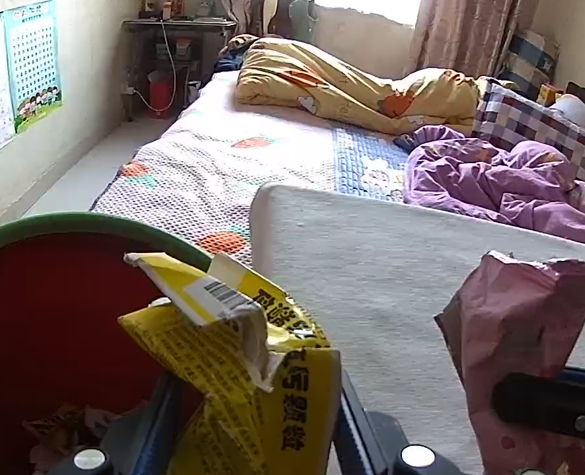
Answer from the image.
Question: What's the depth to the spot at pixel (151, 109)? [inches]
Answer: The spot at pixel (151, 109) sits 102.3in from the camera.

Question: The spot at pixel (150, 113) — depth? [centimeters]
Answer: Looking through the camera, the spot at pixel (150, 113) is about 260.7cm away.

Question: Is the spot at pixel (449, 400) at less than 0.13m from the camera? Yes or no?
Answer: No.

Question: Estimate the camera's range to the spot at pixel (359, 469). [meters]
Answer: The spot at pixel (359, 469) has a depth from the camera of 0.072m.

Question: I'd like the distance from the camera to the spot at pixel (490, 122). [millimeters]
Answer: The spot at pixel (490, 122) appears at a camera distance of 1598mm.

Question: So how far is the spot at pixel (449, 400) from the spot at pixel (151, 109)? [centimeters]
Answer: The distance separating the spot at pixel (449, 400) and the spot at pixel (151, 109) is roughly 276.7cm.

